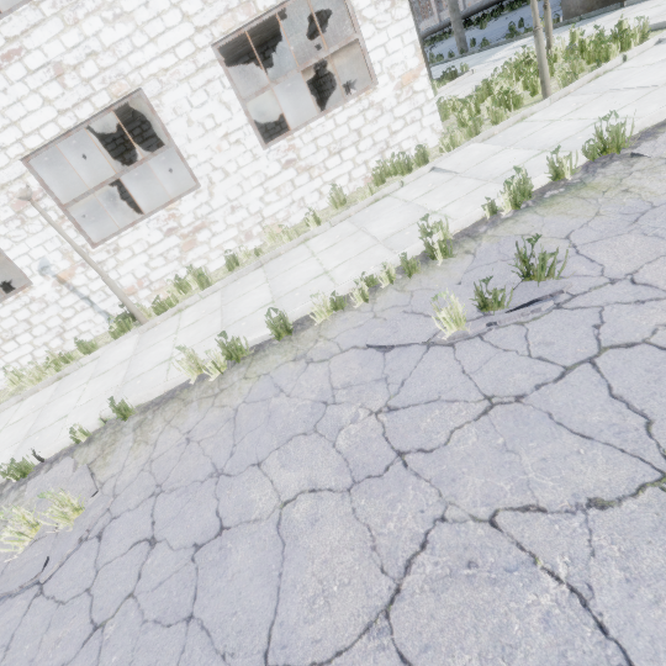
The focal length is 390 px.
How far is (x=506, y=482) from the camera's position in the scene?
103 inches

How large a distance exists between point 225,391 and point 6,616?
2.91 metres

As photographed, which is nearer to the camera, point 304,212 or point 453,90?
point 304,212

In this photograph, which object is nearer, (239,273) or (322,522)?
(322,522)

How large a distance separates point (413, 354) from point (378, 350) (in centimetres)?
43

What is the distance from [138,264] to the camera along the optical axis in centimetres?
911

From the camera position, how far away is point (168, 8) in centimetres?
725

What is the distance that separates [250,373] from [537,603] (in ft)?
12.2

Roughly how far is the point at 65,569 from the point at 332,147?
888 centimetres

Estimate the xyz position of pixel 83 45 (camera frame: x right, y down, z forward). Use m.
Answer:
(-4.71, -5.42, 7.15)

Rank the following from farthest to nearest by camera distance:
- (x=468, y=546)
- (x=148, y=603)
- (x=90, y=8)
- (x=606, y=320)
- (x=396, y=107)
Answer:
(x=396, y=107) > (x=90, y=8) > (x=606, y=320) > (x=148, y=603) > (x=468, y=546)

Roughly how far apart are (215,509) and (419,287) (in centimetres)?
333

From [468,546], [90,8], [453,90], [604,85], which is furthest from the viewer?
[453,90]

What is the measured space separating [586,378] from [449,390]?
3.17 ft

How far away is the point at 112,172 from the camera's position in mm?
15966

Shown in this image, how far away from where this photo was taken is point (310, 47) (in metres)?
14.5

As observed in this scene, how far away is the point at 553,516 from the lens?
2.36 m

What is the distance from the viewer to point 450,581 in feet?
7.53

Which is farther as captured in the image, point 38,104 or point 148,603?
point 38,104

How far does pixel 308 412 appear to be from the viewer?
156 inches

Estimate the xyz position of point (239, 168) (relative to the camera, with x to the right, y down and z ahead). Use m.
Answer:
(-2.12, -3.71, 8.77)

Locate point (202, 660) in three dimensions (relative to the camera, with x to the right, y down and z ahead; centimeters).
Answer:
(-84, 211, 248)

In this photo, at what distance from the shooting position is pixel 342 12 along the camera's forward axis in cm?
1056
